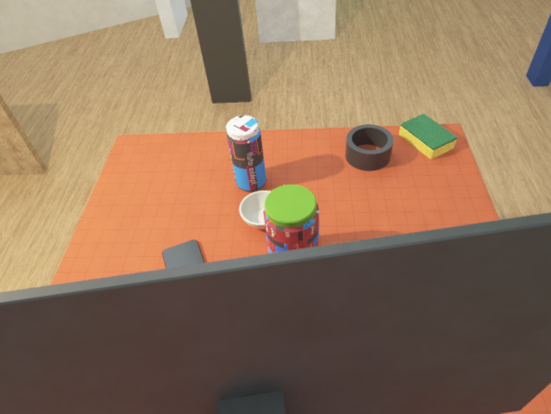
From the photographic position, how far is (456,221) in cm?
81.2

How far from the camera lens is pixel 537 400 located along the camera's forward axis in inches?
23.36

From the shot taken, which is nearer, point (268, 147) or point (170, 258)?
point (170, 258)

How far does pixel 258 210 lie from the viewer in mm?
861

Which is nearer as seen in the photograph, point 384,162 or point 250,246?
point 250,246

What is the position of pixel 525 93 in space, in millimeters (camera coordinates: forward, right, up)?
(2262, 1318, 597)

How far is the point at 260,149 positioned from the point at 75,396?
0.592 metres

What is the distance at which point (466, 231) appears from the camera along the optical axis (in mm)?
228

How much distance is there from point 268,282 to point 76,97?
2697mm

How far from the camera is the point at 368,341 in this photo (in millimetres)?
307

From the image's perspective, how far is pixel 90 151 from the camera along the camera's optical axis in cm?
220.1

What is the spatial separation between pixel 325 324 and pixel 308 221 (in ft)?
1.258

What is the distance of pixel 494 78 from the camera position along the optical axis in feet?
7.782

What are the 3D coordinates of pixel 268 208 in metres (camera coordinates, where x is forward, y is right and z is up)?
(0.669, -0.011, -0.002)

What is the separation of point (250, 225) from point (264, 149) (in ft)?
0.811

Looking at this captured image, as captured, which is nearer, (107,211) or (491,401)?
(491,401)

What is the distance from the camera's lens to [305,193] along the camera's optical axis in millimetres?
684

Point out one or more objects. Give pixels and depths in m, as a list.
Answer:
- jar (247,153): 0.818 m
- sponge (428,135): 0.933 m
